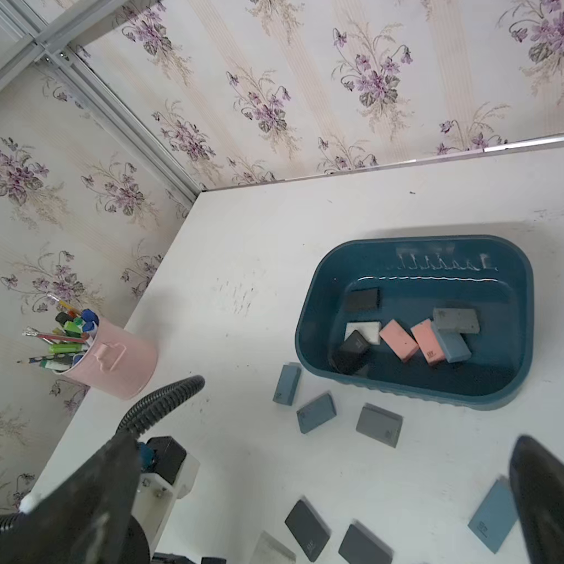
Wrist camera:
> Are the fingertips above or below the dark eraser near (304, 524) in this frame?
Above.
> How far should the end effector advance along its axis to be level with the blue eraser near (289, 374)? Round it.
~30 centimetres.
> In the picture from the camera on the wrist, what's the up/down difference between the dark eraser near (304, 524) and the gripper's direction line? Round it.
Down 31 centimetres.
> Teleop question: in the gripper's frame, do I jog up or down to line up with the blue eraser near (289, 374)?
Down.
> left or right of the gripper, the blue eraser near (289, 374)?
Left.
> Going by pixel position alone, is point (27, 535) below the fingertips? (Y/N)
Y.
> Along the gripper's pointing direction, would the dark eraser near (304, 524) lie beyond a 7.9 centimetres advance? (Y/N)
Y.
